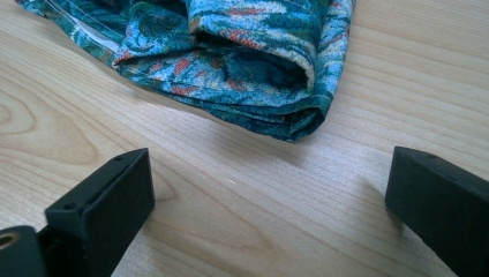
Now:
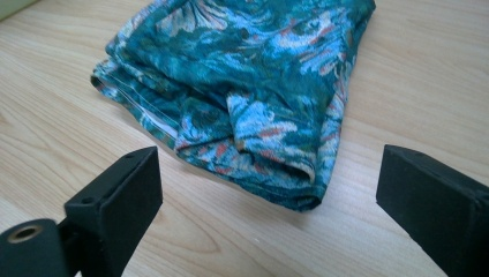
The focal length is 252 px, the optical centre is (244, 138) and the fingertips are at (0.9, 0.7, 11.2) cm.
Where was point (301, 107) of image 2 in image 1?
out of view
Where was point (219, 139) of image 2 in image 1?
[179, 50]
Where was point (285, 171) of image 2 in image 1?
[271, 84]
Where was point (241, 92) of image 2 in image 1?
out of view
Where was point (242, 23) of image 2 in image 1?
out of view
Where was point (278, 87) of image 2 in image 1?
out of view
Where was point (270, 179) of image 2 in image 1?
[249, 96]
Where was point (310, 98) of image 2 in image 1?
out of view
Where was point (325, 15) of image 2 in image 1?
out of view
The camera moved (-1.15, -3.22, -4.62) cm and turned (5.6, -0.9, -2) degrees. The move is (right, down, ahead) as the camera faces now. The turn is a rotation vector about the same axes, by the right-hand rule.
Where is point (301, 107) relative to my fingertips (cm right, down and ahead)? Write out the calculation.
Match in image 1: out of view, so can't triangulate
Depth by eye ~ 16.3 cm
Right of the camera = (x - centre x) * depth / focal length = (301 - 244) * 16.3 / 252 = 3.7 cm
Down from the camera = (y - centre y) * depth / focal length = (107 - 138) * 16.3 / 252 = -2.0 cm
Offset = (right, down, depth) - fingertips = (3.7, -2.0, 16.3) - (0.9, 0.7, 11.2) = (2.8, -2.7, 5.1) cm
Would closing now pinch that exact spot? no
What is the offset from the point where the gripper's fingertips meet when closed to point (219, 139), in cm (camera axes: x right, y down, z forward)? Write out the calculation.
Match in image 1: (179, 50)
Lens distortion: small
With the camera's turn undone = (179, 50) rotated by (-5.6, 0.9, 2) degrees = (188, 75)
Shift in y = 75 - 139 = -64 px
Pixels from centre = 75 - 138 = -63 px
Depth = (focal length * move down - pixels from centre * move ahead) / shift = (252 * (-3.22) - (-63) * (-4.62)) / (-64) = (-811.44 - 291.06) / (-64) = -1102.5 / (-64) = 17.2 cm
Right of the camera = (x - centre x) * depth / focal length = (219 - 244) * 17.2 / 252 = -1.7 cm
Down from the camera = (y - centre y) * depth / focal length = (139 - 138) * 17.2 / 252 = 0.1 cm
Offset = (right, down, depth) - fingertips = (-1.7, 0.1, 17.2) - (0.9, 0.7, 11.2) = (-2.6, -0.6, 6.0) cm
Would closing now pinch that exact spot? no
